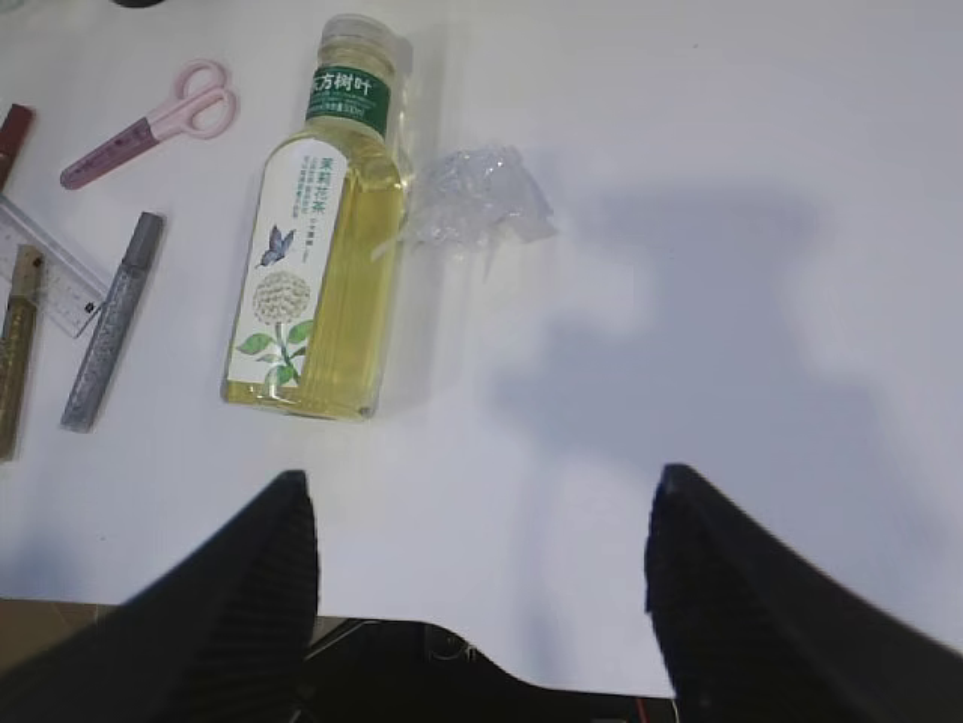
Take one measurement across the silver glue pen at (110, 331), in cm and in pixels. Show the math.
Actual span ≈ 12.9 cm
Edges: (75, 430), (152, 215)
Span in the image = √((152 − 75)² + (430 − 215)²) = 228 px
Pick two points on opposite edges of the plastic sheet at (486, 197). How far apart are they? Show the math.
Actual span ≈ 6.6 cm
Edges: (408, 209), (539, 189)
Span in the image = √((539 − 408)² + (209 − 189)²) = 133 px
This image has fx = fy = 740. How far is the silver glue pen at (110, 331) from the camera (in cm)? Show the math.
Depth = focal length × actual span / span in the image = 740 × 12.9 / 228 = 41.9 cm
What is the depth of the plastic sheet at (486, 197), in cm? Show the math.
Depth = focal length × actual span / span in the image = 740 × 6.6 / 133 = 36.7 cm
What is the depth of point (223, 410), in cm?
40.3
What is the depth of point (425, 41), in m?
0.418
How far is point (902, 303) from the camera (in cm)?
32.0
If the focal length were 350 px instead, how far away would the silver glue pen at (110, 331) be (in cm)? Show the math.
Depth = focal length × actual span / span in the image = 350 × 12.9 / 228 = 19.8 cm
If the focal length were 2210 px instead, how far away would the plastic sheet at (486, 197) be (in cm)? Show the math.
Depth = focal length × actual span / span in the image = 2210 × 6.6 / 133 = 109.7 cm
